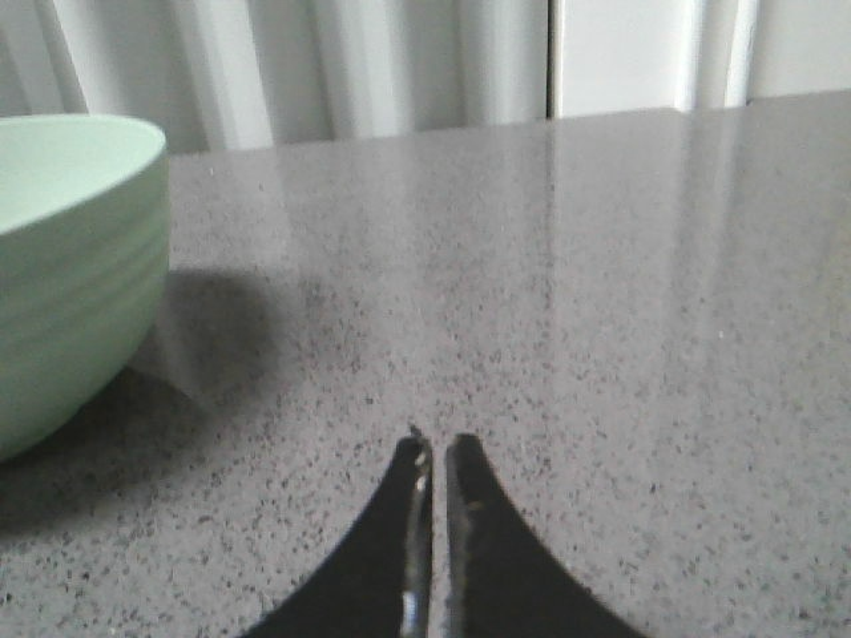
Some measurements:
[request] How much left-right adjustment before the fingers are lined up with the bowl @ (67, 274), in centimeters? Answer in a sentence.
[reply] The side-to-side move that centers the gripper on the bowl @ (67, 274) is 10.7 centimeters to the left.
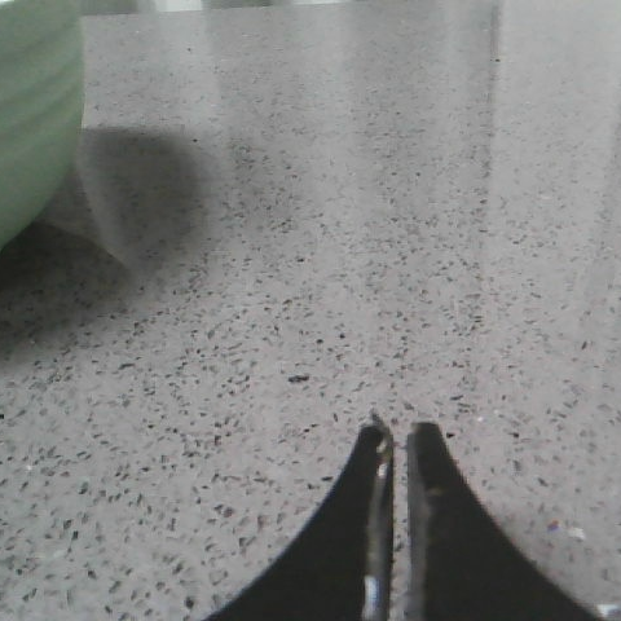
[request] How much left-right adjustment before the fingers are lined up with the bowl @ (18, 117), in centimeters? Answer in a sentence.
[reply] The side-to-side move that centers the gripper on the bowl @ (18, 117) is 11.0 centimeters to the left.
